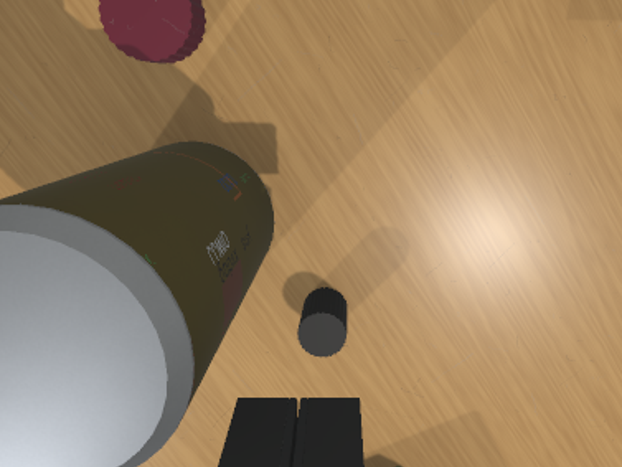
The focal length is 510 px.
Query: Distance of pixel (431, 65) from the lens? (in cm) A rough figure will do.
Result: 20 centimetres
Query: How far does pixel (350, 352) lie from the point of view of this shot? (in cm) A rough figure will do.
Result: 24 centimetres
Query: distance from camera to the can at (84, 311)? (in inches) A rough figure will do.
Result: 4 inches
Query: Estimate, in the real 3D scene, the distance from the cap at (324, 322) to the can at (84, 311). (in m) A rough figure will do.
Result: 0.12 metres
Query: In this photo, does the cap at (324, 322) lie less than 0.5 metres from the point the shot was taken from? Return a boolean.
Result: true
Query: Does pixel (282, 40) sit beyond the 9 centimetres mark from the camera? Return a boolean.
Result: true
